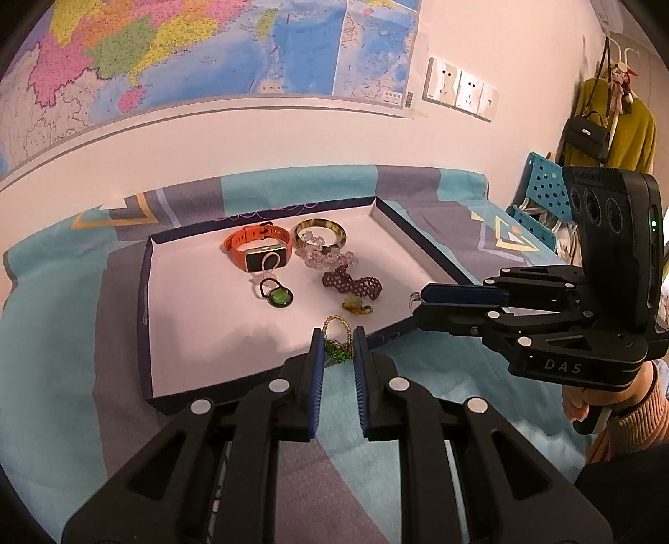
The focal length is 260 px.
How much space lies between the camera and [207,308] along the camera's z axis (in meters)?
0.206

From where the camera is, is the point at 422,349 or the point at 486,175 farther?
the point at 486,175

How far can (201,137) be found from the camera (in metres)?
0.266

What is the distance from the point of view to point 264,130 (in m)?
0.303

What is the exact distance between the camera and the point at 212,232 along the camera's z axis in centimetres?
26.0

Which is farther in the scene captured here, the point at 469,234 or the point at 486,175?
the point at 486,175

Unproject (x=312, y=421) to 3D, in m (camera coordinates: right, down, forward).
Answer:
(-0.007, 0.046, 0.068)

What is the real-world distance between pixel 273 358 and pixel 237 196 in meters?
0.235

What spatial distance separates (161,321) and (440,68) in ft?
1.805

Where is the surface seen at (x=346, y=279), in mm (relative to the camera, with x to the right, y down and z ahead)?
(9, 9, 246)

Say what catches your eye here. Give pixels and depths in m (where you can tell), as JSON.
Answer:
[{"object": "blue perforated chair", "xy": [539, 193], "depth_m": 0.661}, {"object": "green stone", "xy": [335, 350], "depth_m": 0.123}, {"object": "small yellow-green ring", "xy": [356, 305]}, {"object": "orange watch", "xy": [259, 247]}, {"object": "clear bead bracelet", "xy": [326, 257]}, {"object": "bangle", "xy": [319, 232]}]

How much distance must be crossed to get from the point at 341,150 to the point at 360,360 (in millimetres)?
360

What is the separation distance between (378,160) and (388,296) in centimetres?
27.7

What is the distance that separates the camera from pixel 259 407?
67 millimetres

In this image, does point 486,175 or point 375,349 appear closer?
point 375,349

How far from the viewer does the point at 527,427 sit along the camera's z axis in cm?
15.0

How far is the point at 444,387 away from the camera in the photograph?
183 millimetres

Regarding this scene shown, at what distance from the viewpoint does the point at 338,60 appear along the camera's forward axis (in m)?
0.272
